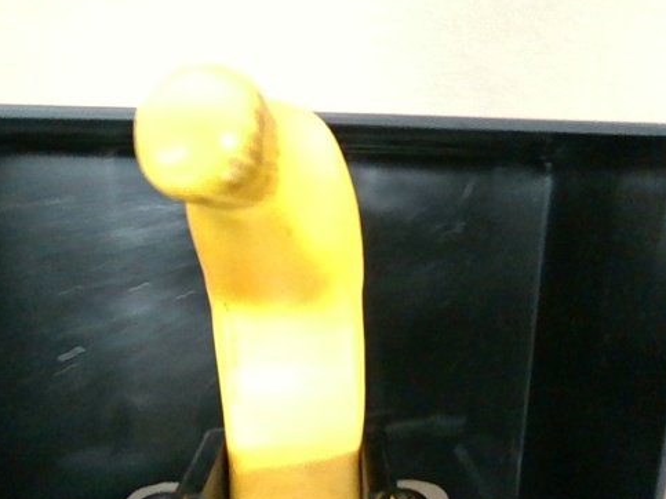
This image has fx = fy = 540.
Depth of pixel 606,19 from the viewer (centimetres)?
26.7cm.
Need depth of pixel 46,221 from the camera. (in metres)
0.260m.
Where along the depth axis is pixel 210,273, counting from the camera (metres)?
0.121m.
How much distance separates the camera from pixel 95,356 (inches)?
10.8in.
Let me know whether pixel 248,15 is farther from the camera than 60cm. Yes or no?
No.
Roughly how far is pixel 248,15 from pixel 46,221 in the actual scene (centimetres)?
13.9cm.
